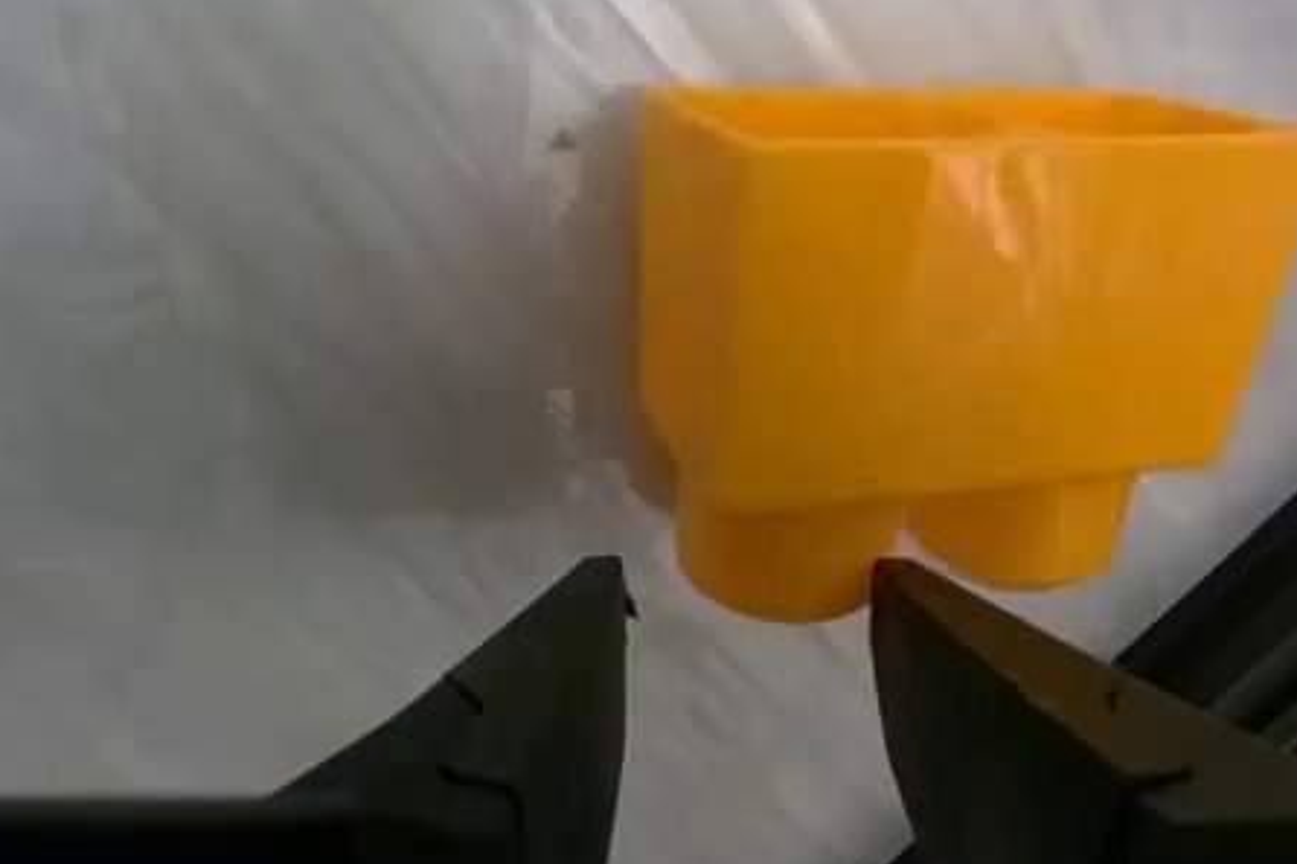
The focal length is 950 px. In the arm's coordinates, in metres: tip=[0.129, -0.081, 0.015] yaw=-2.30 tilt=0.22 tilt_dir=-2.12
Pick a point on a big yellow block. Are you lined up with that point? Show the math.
Big yellow block: at (966, 272)
Where the gripper would land: (735, 607)
Gap right in the picture ≈ 0.019 m
Gap up in the picture ≈ 0.039 m
Picture right, in the arm's axes = (cos(yaw), sin(yaw)) = (cos(-2.30), sin(-2.30)) = (-0.666, -0.746)
Picture up, in the arm's axes = (-sin(yaw), cos(yaw)) = (0.746, -0.666)
Move = gap right × picture right + gap up × picture up = 0.019 × (-0.666, -0.746) + 0.039 × (0.746, -0.666) = (0.016, -0.040) m
New position = tip + move = (0.129, -0.081) + (0.016, -0.040) = (0.145, -0.121) m
Length of the move = √(0.016² + (-0.040)²) = 0.043 m
Lined up (within 0.02 m)? 0.043 ≥ 0.02, so no
